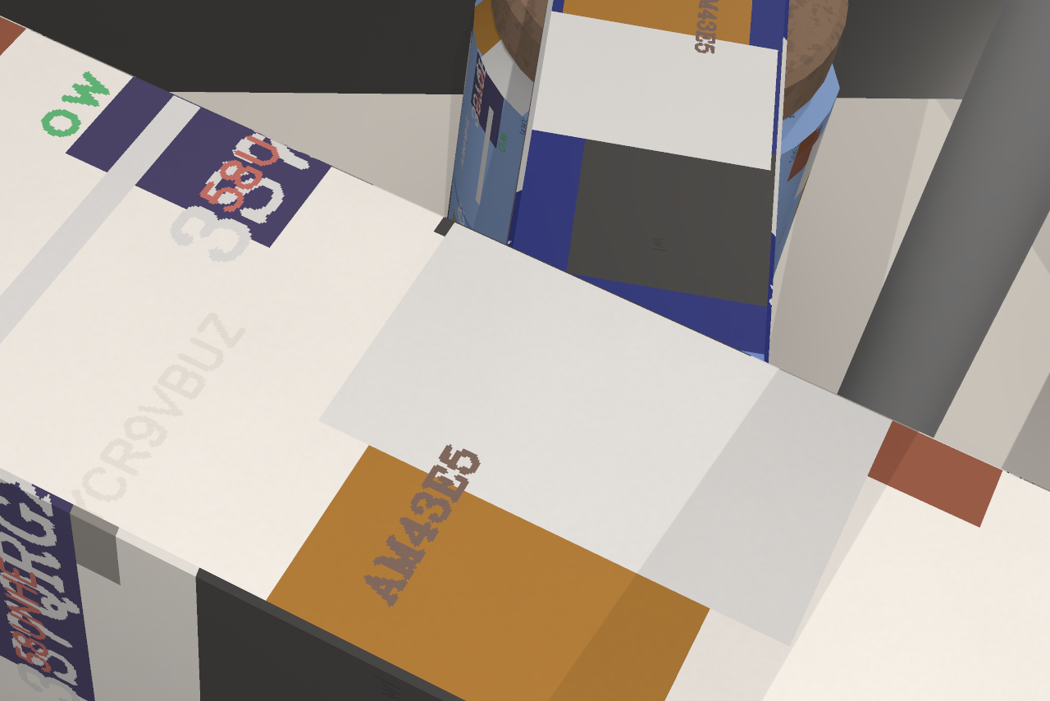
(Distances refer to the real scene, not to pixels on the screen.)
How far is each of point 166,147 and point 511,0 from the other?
170mm

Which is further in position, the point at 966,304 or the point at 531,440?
the point at 966,304

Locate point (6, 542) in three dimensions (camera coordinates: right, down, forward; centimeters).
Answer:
(-6.1, 2.3, 23.1)

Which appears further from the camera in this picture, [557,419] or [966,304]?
[966,304]

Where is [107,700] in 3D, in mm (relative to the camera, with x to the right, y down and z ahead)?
(-54, 45, 253)

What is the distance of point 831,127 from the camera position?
54.7 centimetres

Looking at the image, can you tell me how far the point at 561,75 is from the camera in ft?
0.986

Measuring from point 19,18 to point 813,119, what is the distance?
235mm

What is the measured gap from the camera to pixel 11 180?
0.244m

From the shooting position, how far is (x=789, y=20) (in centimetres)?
41.1

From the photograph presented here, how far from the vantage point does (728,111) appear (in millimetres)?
300

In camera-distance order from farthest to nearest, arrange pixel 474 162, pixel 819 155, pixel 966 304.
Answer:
pixel 819 155, pixel 474 162, pixel 966 304

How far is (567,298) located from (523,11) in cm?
17.4

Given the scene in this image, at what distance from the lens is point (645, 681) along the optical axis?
213 mm

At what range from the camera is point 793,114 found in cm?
41.7

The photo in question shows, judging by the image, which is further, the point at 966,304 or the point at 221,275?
the point at 966,304

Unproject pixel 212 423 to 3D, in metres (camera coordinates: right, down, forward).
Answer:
(-0.036, 0.008, 0.226)

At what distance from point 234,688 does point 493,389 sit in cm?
4.7

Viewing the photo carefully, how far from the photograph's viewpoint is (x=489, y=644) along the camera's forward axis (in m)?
0.213

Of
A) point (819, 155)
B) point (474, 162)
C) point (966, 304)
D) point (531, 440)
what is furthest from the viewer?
point (819, 155)

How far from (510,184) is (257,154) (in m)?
0.183

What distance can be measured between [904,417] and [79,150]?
0.136m

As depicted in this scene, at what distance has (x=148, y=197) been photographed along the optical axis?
245 mm
